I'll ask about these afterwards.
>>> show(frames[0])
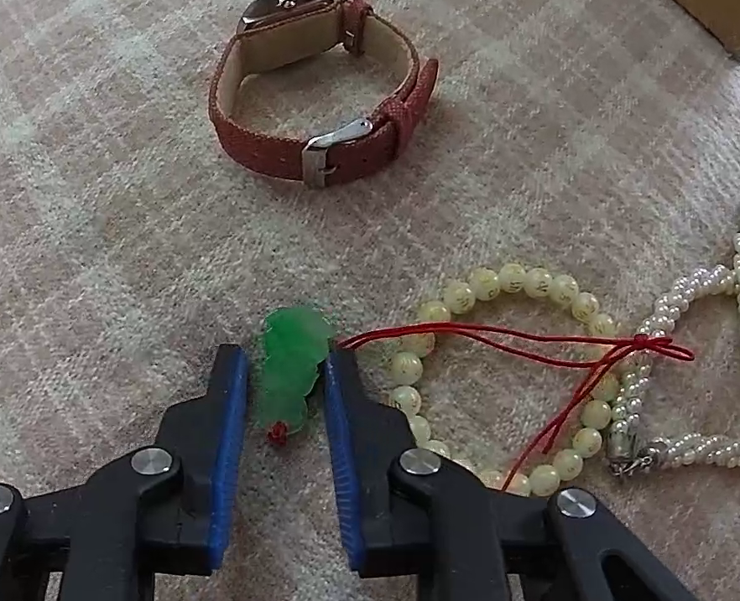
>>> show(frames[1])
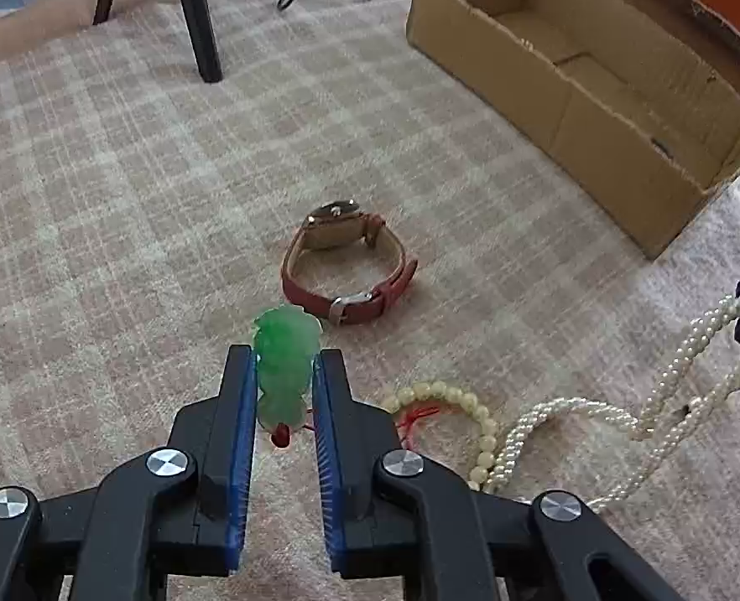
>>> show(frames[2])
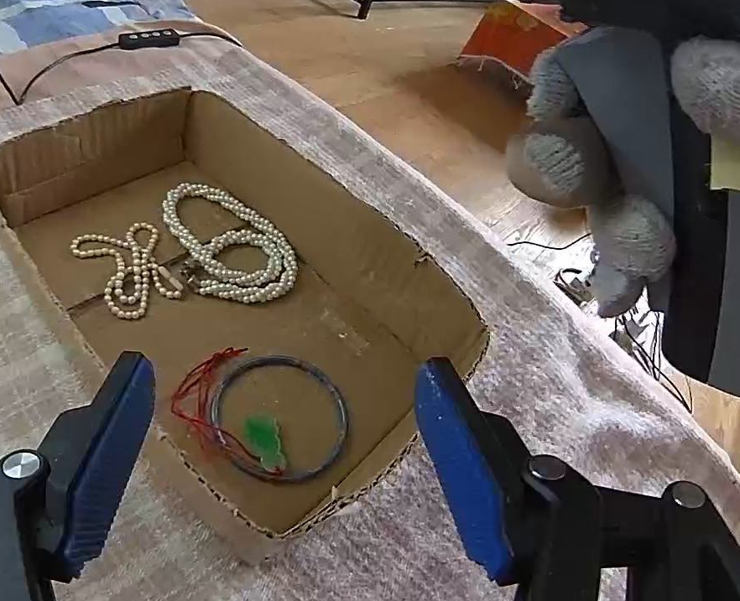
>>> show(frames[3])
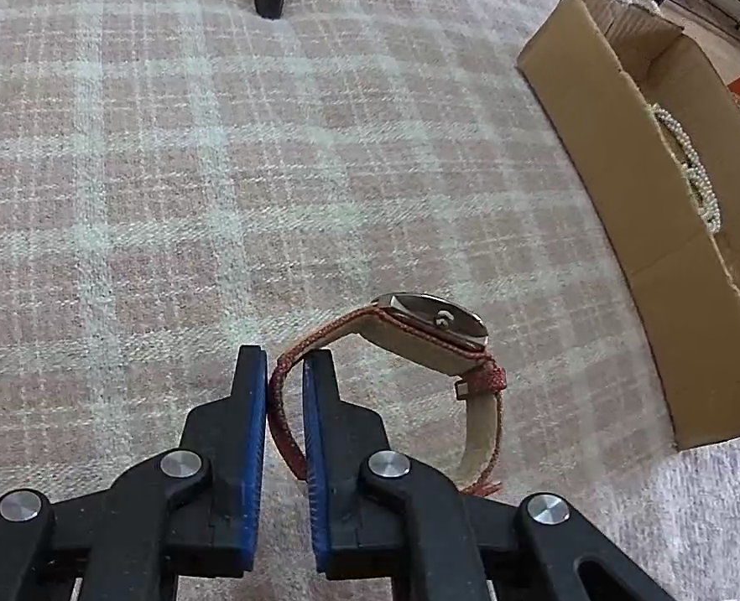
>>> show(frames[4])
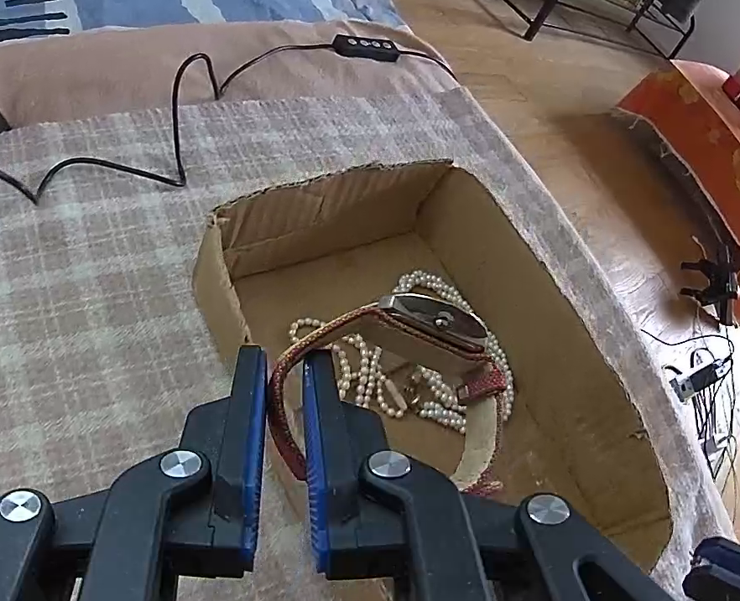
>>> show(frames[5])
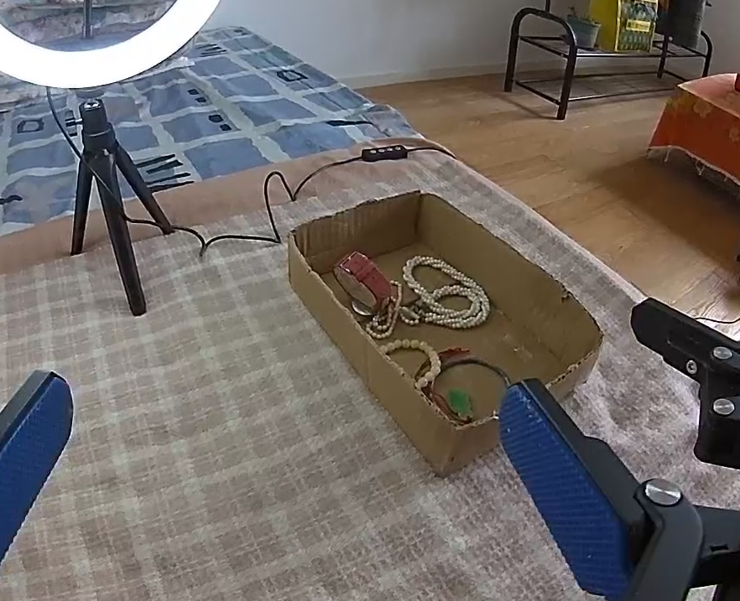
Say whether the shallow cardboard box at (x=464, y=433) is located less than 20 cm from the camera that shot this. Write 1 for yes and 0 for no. 0
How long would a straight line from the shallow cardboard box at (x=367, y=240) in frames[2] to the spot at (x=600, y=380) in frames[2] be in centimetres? 22.1 cm
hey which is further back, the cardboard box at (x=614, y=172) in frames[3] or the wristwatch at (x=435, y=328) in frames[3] The cardboard box
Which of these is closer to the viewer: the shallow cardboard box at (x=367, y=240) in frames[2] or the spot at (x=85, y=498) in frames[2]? The spot at (x=85, y=498) in frames[2]
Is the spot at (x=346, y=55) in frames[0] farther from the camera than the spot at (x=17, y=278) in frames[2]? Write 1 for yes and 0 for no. 0
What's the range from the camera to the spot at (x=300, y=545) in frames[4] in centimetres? 22.1 cm
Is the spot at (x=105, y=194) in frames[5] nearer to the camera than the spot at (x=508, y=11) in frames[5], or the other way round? The spot at (x=105, y=194) in frames[5]
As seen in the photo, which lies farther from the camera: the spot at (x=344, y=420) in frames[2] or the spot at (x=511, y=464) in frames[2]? The spot at (x=344, y=420) in frames[2]
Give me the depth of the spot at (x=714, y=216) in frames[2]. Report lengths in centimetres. 12.1 cm
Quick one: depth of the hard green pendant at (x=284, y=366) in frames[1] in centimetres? 12.0 cm
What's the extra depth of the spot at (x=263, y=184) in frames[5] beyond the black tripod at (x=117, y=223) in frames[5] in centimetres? 20.9 cm
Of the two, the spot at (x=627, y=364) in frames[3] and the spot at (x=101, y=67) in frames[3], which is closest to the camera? The spot at (x=101, y=67) in frames[3]
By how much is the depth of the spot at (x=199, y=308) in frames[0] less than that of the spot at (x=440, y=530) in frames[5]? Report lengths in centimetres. 20.9 cm
